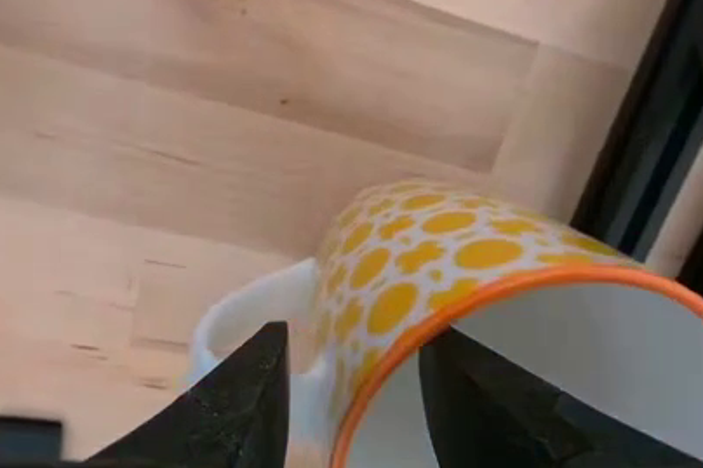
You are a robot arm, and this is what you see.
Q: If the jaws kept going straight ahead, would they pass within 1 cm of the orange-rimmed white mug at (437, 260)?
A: no
